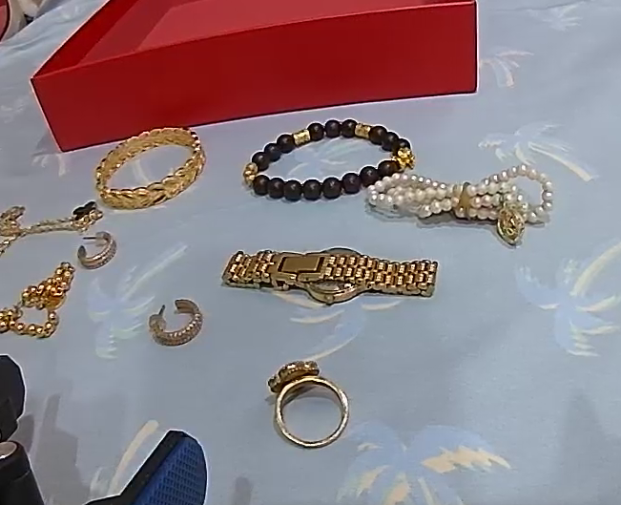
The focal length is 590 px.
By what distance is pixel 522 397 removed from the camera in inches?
5.97

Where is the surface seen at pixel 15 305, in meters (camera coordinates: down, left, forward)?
(0.021, 0.127, 0.229)

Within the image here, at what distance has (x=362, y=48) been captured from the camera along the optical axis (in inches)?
10.86

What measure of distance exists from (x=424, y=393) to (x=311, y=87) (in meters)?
0.184

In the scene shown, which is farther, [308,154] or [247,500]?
[308,154]

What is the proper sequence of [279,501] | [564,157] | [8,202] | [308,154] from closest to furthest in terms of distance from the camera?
[279,501] → [564,157] → [308,154] → [8,202]

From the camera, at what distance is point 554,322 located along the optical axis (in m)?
0.169

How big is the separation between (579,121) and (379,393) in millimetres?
172

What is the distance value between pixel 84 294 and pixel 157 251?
35 mm

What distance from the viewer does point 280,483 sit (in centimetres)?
14.9

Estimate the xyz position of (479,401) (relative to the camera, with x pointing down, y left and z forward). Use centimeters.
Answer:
(4.1, -4.6, 15.4)

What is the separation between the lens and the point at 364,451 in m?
0.151

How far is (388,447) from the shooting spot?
15.1 cm

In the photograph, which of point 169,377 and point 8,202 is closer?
point 169,377

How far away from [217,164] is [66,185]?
89mm

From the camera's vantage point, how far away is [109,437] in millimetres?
171

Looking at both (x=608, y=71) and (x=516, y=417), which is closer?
(x=516, y=417)

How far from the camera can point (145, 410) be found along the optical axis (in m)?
0.177

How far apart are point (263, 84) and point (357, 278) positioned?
0.142 m

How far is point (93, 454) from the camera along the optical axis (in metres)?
0.167

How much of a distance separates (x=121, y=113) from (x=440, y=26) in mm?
174

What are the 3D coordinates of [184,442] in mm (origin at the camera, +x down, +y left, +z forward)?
(36, 25, 108)

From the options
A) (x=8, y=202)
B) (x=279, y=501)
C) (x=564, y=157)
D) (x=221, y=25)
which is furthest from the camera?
(x=221, y=25)
